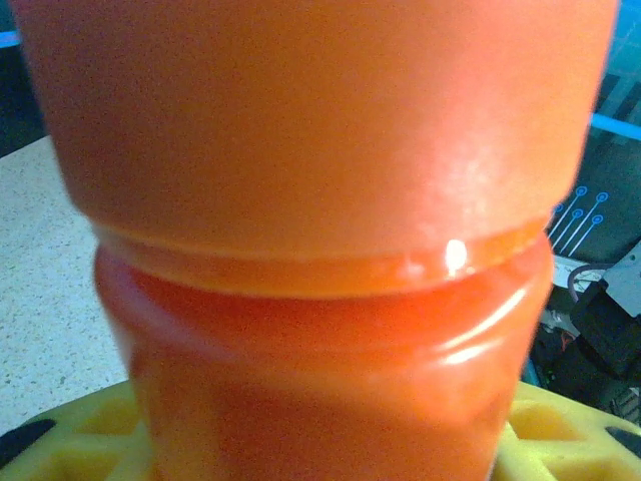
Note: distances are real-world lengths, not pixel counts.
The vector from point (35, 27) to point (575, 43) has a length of 2.1 inches.
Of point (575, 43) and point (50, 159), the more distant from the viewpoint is point (50, 159).
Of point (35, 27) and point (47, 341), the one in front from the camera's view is point (35, 27).
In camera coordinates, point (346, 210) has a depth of 1.5 inches.
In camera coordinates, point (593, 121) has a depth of 22.8 inches.
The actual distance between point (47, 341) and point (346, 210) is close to 16.1 inches.
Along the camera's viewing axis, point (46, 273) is 16.1 inches out.
